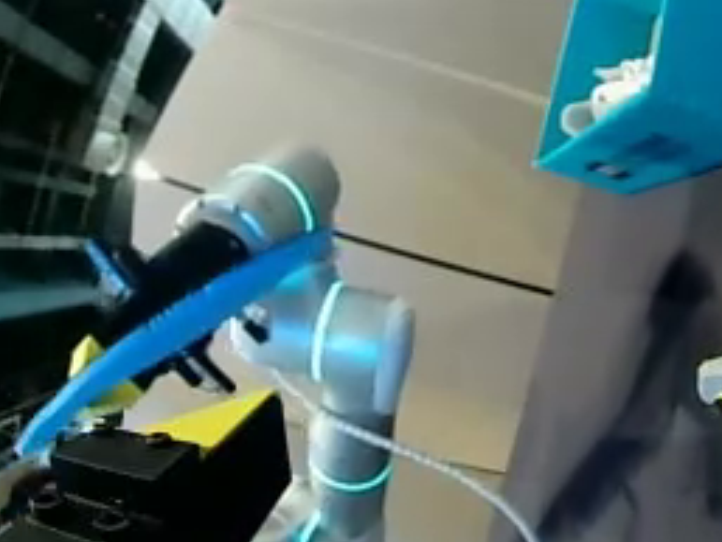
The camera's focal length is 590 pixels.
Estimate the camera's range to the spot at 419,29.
188 cm
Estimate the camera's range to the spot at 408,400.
199 cm
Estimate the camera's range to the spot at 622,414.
63 cm
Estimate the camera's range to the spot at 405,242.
181 cm
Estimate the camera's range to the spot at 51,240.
710 cm
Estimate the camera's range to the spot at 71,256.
758 cm
